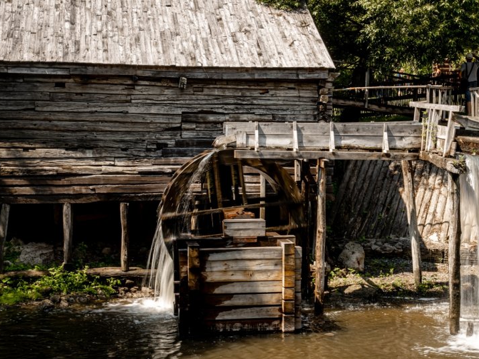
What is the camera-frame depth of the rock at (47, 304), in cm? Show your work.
Edge pixels: (38, 304), (54, 304)
Physical span parallel to the image plane ~ 30.8 cm
Apparent span = 54 - 38 = 16 px
Focal length ~ 680 px
Depth = focal length * physical span / apparent span = 680 * 30.8 / 16 = 1309.0 cm
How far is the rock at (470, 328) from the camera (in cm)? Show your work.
Edge pixels: (470, 321), (469, 336)
Physical span parallel to the image plane ~ 26.9 cm
Apparent span = sqrt((470 - 469)**2 + (336 - 321)**2) = 15 px
Depth = focal length * physical span / apparent span = 680 * 26.9 / 15 = 1219.5 cm
